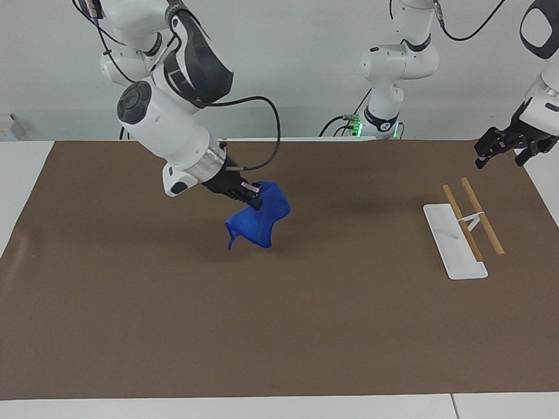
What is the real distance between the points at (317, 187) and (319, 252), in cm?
23.2
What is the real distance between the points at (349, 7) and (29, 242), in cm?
145.4
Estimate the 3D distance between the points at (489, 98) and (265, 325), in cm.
177.9
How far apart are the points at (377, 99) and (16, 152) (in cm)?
123.5
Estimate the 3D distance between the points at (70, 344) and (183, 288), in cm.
28.1
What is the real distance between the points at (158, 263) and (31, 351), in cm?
33.8
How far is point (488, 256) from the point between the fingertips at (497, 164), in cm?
33.5
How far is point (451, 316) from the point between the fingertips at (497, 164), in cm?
38.7
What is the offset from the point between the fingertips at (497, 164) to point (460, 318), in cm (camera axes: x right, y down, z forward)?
-1.6, 37.0, 12.1
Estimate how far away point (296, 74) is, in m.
1.750
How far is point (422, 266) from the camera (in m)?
0.968
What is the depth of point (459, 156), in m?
1.216
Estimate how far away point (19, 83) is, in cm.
170.3
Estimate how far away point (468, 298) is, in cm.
92.2
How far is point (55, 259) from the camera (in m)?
0.966
